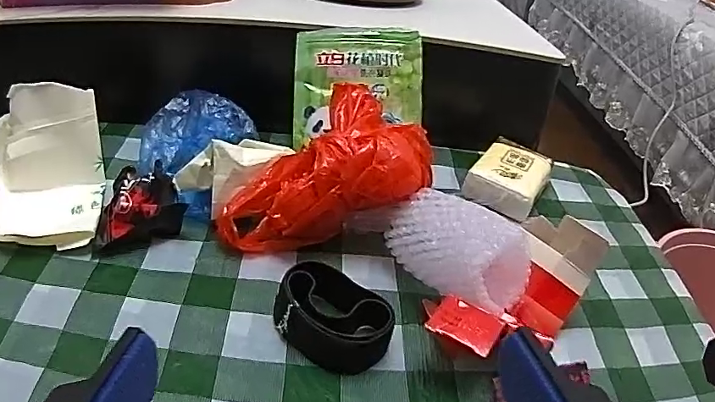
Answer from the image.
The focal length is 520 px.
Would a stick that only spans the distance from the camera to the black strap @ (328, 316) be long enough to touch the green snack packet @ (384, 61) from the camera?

no

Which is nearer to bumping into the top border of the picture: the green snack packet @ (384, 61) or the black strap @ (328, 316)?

the green snack packet

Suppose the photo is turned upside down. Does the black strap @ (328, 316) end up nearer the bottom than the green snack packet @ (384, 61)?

no

